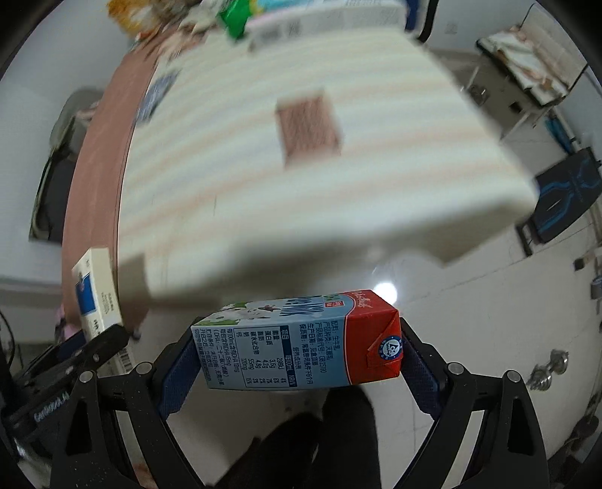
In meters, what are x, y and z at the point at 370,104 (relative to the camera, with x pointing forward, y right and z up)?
(0.159, 0.059, 0.129)

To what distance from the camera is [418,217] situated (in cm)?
14.2

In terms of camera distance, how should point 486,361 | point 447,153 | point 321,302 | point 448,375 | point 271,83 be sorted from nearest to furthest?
point 448,375
point 321,302
point 447,153
point 271,83
point 486,361

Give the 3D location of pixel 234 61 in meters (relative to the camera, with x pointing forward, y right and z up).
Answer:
(0.207, -0.082, 0.247)

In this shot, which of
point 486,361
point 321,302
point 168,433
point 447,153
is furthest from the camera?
point 486,361

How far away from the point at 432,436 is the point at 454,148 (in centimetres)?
18.6

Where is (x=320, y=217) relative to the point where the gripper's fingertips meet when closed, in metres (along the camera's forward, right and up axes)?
(0.027, 0.013, 0.064)

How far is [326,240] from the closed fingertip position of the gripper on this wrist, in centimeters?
5.7

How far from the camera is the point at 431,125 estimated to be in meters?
0.144

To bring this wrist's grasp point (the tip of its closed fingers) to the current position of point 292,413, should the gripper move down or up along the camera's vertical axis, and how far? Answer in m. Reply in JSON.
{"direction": "down", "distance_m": 0.575}

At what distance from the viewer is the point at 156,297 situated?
7.31 inches

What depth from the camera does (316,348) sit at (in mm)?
82

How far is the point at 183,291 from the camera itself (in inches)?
7.26

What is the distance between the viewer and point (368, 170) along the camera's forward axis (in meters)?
0.153

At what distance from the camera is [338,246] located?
0.517 ft

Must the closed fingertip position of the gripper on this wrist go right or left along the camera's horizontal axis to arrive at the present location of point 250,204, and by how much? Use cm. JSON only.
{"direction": "left", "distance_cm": 3.9}

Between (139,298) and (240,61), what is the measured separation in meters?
0.297

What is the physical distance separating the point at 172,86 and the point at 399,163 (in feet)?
1.048

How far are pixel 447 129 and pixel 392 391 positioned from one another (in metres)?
0.879

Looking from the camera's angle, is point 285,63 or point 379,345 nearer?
point 379,345

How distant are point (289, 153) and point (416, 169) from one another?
97 mm

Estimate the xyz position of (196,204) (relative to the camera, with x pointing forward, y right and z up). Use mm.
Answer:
(182, -89, 45)

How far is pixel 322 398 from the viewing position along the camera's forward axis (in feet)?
2.489

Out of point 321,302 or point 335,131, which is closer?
point 321,302

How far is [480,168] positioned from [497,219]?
4.2 centimetres

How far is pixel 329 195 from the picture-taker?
15.7 cm
